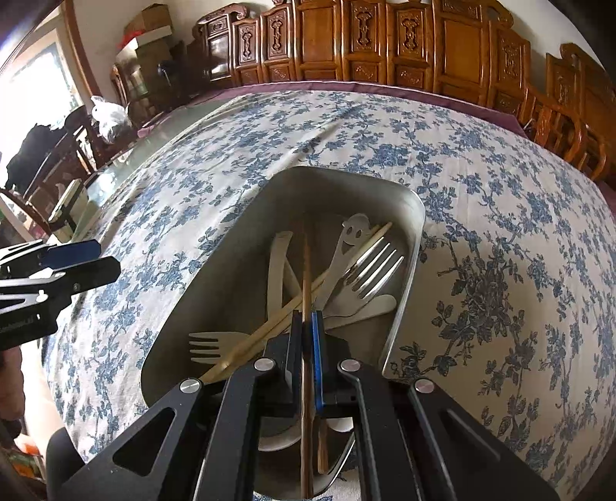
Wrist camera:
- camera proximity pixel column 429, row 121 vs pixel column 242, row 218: Pixel column 242, row 218.
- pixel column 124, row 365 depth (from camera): 160 mm.
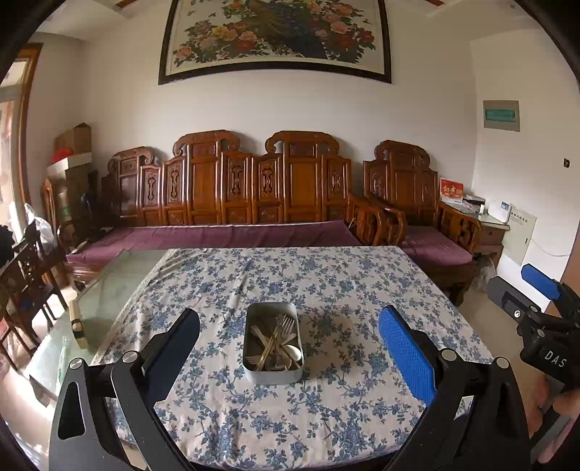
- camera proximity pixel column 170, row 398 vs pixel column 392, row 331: Pixel column 392, row 331.
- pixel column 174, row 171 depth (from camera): 1445 mm.
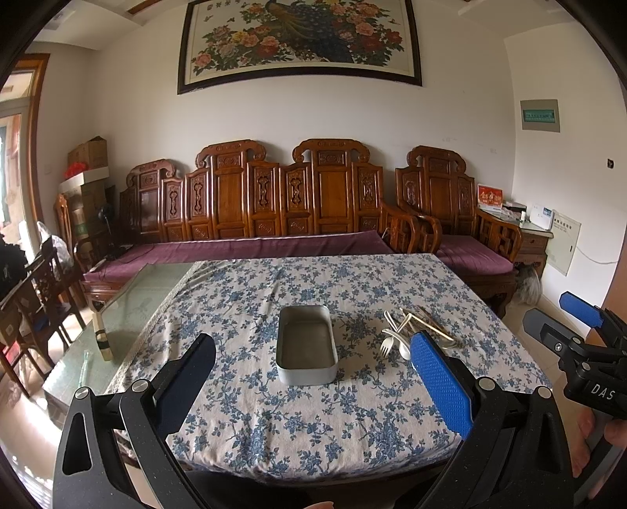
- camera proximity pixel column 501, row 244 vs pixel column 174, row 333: Pixel column 174, row 333.
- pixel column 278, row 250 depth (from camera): 1360 mm.
